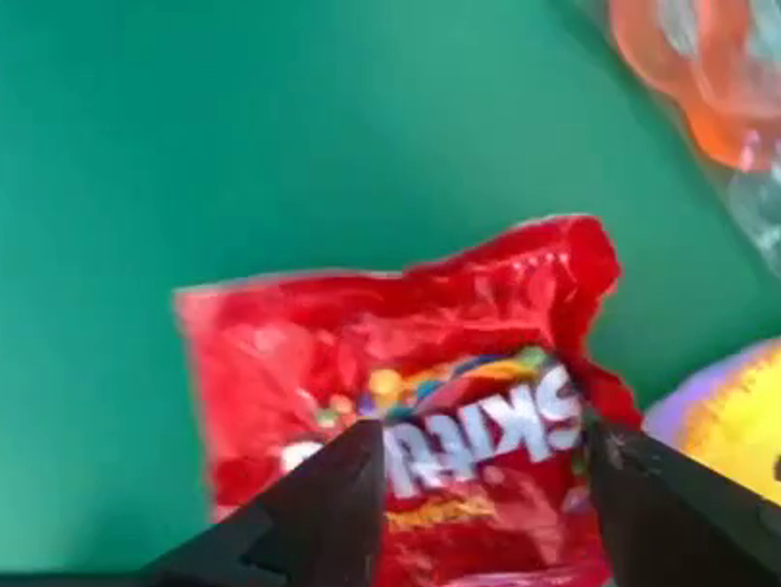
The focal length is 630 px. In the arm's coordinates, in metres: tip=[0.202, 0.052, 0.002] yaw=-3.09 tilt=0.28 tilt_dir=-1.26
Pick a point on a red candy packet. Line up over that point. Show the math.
Red candy packet: at (416, 443)
Where the gripper would land: (492, 449)
Offset right in the image ≈ -0.013 m
Offset up in the image ≈ 0.001 m
Image right, in the arm's axes = (cos(yaw), sin(yaw)) = (cos(-3.09), sin(-3.09)) = (-0.999, -0.052)
Image up, in the arm's axes = (-sin(yaw), cos(yaw)) = (0.052, -0.999)
Move = offset right × image right + offset up × image up = -0.013 × (-0.999, -0.052) + 0.001 × (0.052, -0.999) = (0.013, 0.000) m
Target = tip + move = (0.202, 0.052) + (0.013, 0.000) = (0.215, 0.052) m
Length of the move = √(0.013² + 0.000²) = 0.013 m
Already lined up (within 0.02 m)? 0.013 < 0.02, so yes
